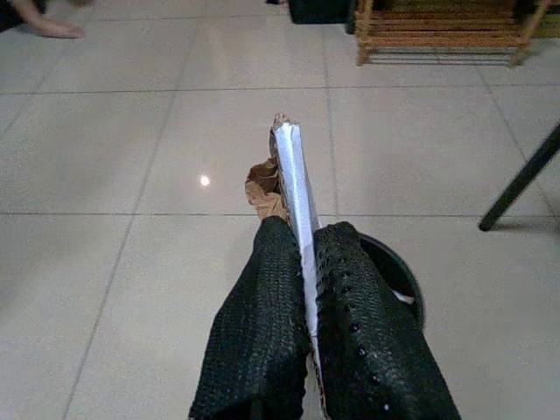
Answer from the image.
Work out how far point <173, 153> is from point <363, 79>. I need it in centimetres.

approx. 65.2 centimetres

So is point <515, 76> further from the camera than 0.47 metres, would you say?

yes

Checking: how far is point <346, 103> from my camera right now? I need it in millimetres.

approx. 1092 millimetres

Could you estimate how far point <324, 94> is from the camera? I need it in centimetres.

approx. 112.7 centimetres

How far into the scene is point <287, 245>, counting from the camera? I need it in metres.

approx. 0.078 metres

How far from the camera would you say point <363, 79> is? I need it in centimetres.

approx. 115.8 centimetres

